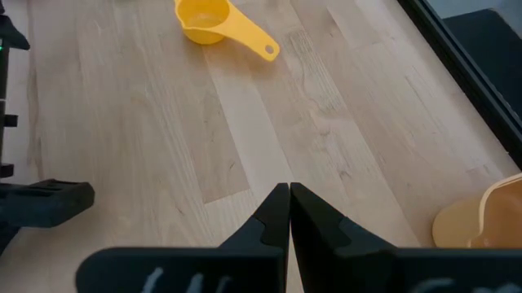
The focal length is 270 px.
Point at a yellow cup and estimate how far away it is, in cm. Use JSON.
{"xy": [200, 17], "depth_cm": 33.0}
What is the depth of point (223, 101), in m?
0.300
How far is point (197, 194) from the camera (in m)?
0.258
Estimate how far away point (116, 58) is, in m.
0.311
